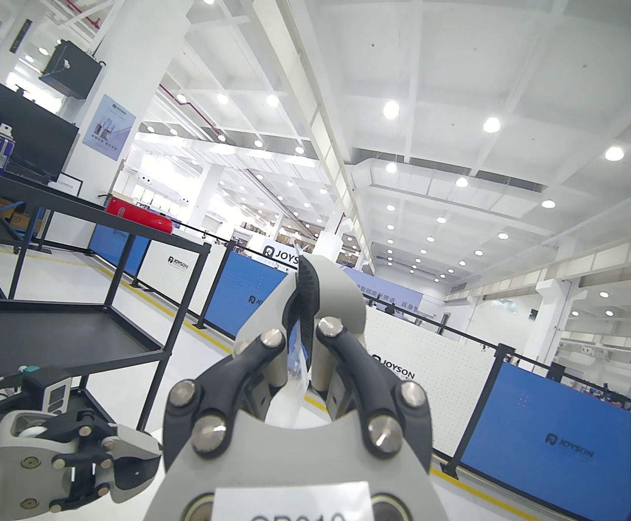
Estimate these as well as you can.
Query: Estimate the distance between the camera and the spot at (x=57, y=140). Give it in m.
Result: Somewhere near 2.55 m.
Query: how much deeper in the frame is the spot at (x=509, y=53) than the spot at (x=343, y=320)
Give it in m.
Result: 2.49 m.
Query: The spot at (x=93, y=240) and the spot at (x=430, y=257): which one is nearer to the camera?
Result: It's the spot at (x=93, y=240).
